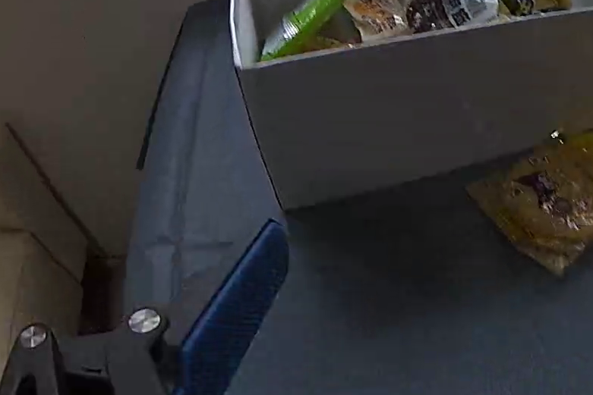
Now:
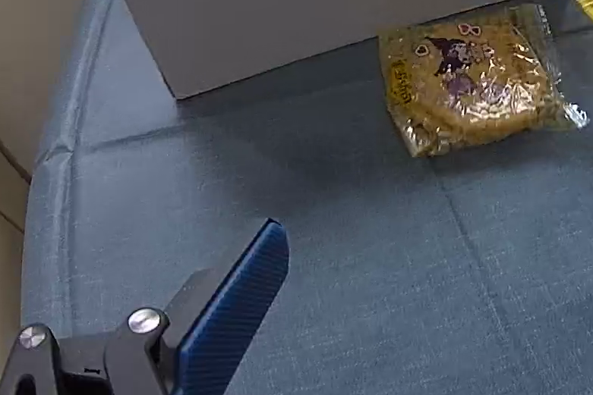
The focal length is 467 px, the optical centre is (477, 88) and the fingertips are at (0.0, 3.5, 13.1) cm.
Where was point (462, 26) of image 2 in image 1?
[543, 160]
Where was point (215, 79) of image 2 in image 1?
[323, 196]
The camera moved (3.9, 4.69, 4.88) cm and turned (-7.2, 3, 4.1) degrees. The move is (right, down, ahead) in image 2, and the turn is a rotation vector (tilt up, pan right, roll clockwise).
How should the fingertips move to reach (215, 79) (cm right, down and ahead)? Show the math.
Match in image 1: (323, 196)
Lens distortion: too large to triangulate
Depth by eye ≈ 23.7 cm
Right of the camera ≈ -15.0 cm
Down from the camera ≈ -0.5 cm
From the fingertips = (right, down, depth) - fingertips = (-15.0, -0.5, 23.7) - (0.0, 3.5, 13.1) = (-15.0, -4.0, 10.6) cm
Between the fingers? no
